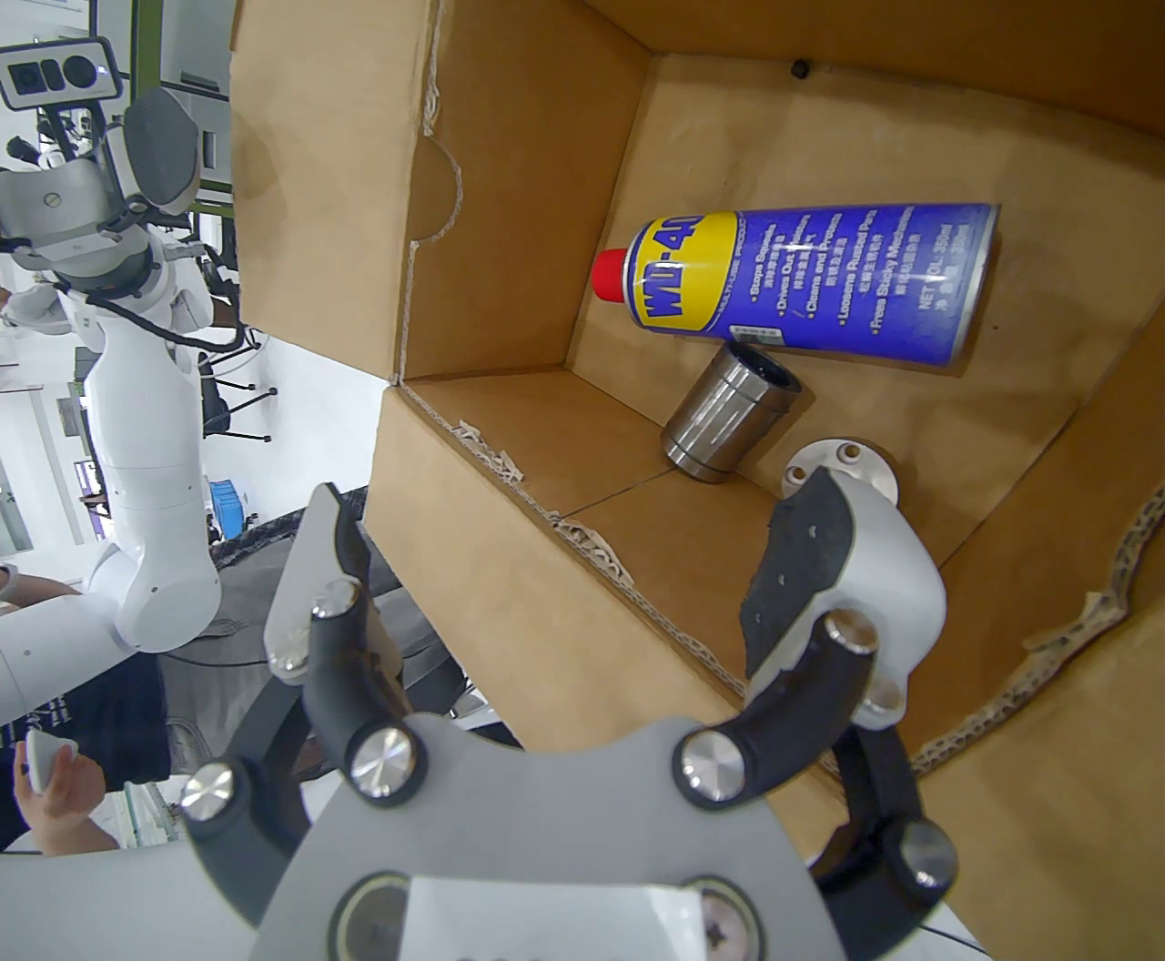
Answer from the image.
Input: How wide is the steel cylinder, for grasping purposes (mm)? Answer in JSON.
Output: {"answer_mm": 48}
Input: From this vantage point, how far off is the steel cylinder (mm)? Answer in JSON.
Output: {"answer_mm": 242}
Input: What is the maximum extent of the steel cylinder (mm)? Answer in JSON.
Output: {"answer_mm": 83}
